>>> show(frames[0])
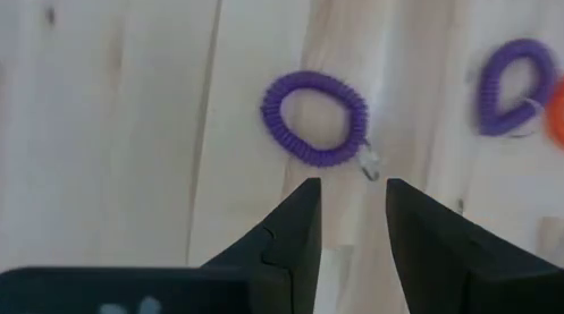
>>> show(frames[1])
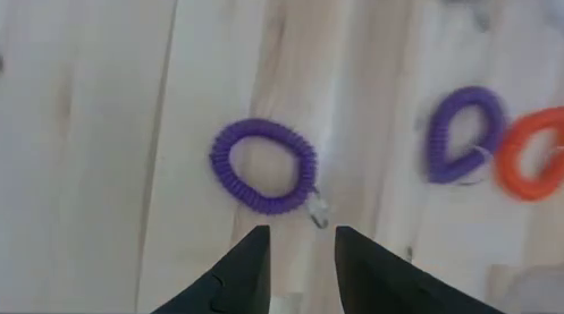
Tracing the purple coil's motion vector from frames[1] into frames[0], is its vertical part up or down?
up

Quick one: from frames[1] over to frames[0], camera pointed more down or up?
down

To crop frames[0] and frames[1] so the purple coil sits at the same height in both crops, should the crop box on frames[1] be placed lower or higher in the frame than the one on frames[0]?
lower

